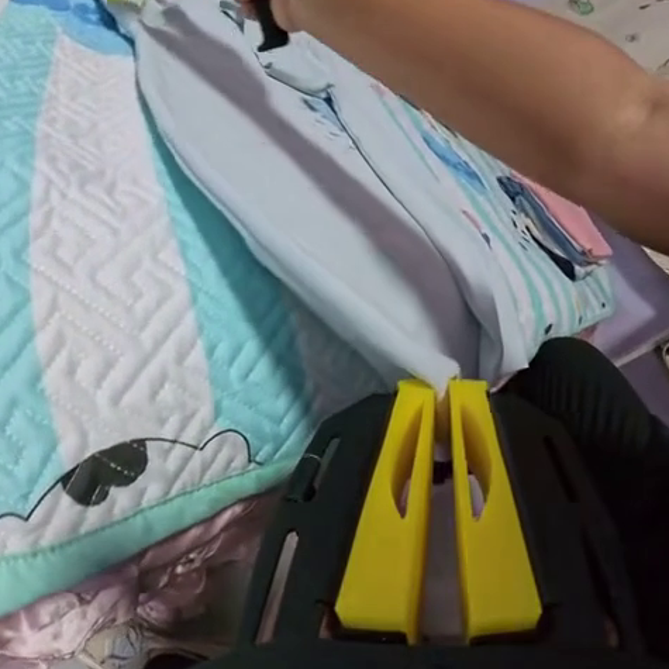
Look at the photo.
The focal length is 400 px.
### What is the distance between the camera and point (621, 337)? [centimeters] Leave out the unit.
137.4

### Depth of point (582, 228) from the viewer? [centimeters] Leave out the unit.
112.5

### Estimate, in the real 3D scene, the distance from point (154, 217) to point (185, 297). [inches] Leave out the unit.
2.6

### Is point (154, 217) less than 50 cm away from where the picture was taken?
yes

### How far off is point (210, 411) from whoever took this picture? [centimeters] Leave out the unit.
23.3

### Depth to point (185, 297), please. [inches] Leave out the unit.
9.7

